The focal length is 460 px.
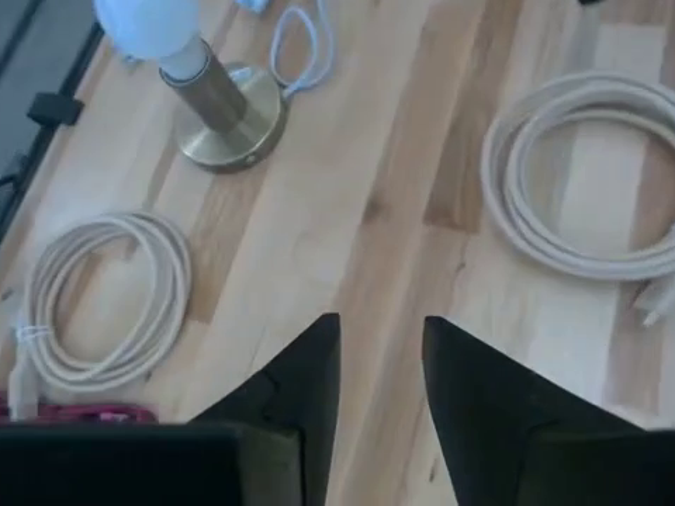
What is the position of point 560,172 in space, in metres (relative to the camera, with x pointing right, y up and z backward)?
(0.154, 0.056, -0.312)

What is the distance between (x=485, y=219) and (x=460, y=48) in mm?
146

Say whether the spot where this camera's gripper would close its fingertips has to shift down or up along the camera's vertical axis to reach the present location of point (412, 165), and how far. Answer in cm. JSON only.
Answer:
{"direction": "up", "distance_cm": 8.5}

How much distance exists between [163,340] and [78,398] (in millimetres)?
86

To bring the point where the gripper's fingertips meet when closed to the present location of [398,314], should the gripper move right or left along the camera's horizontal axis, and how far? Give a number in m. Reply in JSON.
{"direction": "right", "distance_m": 0.031}

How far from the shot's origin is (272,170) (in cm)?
36.8

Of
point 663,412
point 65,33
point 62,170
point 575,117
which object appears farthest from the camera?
point 65,33

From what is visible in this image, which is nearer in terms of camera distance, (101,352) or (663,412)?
(663,412)

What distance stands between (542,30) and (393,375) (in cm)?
28.4

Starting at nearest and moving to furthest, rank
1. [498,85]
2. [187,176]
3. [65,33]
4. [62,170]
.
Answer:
[498,85]
[187,176]
[62,170]
[65,33]

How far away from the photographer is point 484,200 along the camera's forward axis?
31.8 centimetres

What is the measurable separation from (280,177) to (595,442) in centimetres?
33.6

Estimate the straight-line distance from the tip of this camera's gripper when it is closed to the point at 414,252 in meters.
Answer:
0.217

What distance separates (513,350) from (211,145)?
0.898 ft

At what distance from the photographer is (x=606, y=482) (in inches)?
1.73

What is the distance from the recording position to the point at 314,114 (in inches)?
14.73

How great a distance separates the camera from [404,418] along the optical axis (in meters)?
0.290

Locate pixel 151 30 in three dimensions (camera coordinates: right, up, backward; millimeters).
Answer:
(-110, 132, -269)

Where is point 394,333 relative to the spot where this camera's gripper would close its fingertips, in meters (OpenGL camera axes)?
(0.027, -0.036, -0.198)

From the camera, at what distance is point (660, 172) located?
11.68 inches

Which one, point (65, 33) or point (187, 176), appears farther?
point (65, 33)

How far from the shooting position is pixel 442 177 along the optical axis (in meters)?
0.332

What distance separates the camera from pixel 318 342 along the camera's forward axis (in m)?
0.088

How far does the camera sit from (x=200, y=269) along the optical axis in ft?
1.174

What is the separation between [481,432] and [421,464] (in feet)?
0.766

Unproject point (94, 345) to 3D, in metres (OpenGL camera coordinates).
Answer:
(-0.192, -0.073, -0.359)

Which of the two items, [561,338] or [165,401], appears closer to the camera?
[561,338]
